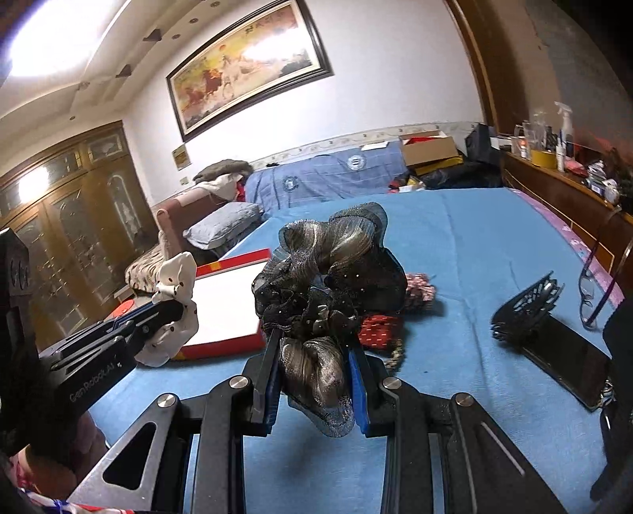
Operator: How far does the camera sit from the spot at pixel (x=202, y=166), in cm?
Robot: 245 cm
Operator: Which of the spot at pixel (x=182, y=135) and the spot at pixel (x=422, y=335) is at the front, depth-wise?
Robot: the spot at pixel (x=422, y=335)
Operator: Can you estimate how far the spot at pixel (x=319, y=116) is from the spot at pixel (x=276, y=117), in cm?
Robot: 41 cm
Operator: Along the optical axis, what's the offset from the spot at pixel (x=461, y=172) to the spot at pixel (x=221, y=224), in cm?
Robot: 63 cm
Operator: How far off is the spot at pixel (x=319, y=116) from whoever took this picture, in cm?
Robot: 174 cm
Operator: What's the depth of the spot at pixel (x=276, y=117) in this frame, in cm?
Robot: 186 cm
